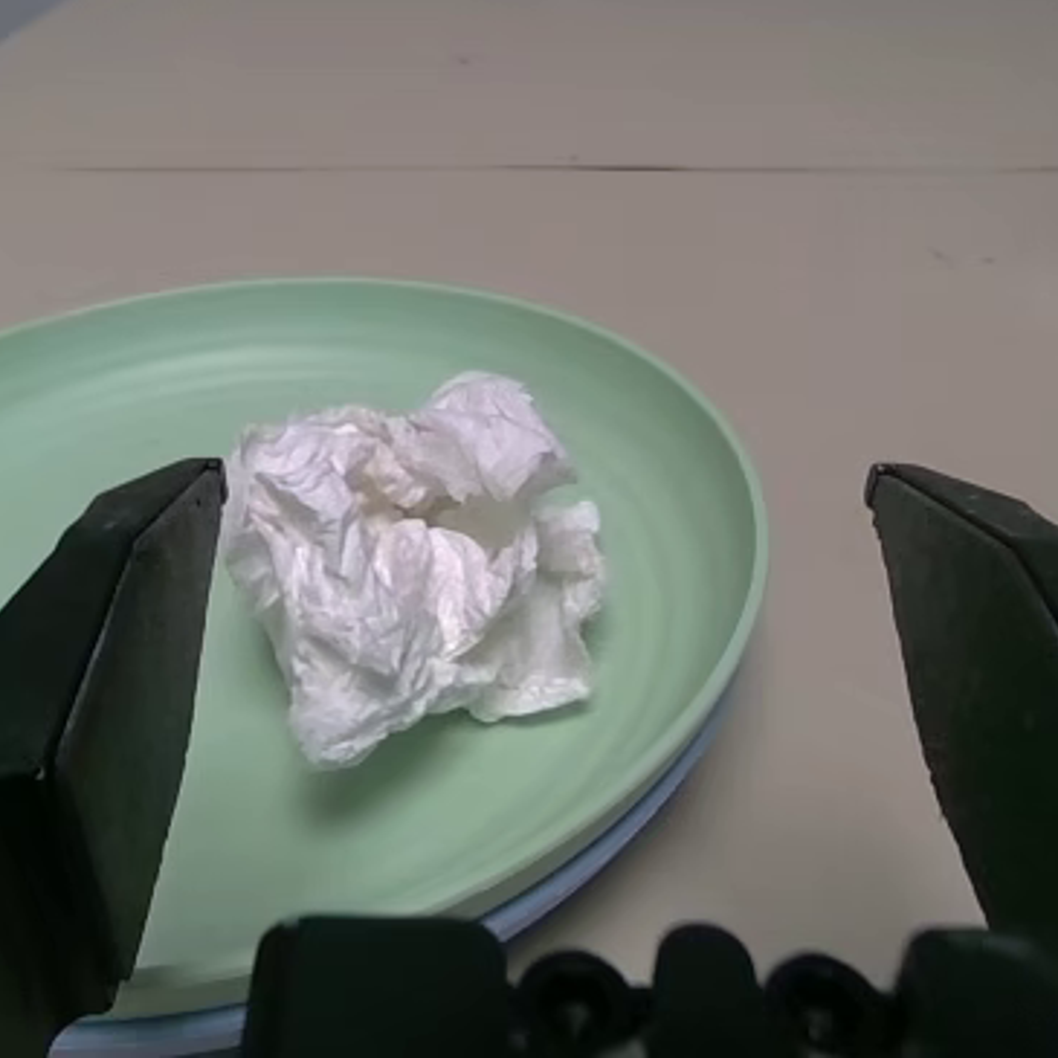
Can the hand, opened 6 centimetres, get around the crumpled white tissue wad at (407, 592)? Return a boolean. True
